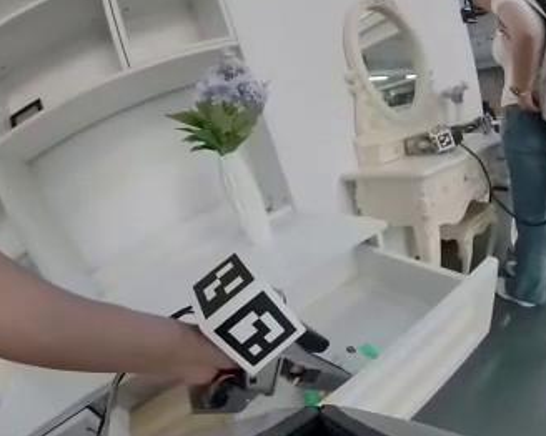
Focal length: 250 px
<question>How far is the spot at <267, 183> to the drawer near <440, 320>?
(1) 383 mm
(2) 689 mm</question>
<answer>2</answer>
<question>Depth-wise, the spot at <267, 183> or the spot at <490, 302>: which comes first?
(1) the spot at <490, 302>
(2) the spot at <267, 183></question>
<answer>1</answer>
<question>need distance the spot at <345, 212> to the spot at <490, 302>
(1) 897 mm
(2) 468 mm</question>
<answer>1</answer>
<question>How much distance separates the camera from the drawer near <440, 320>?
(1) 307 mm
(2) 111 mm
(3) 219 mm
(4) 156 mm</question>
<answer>3</answer>
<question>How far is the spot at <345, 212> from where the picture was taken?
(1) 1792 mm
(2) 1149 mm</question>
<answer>2</answer>
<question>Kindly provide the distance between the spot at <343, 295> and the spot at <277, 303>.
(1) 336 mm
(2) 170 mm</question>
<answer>1</answer>
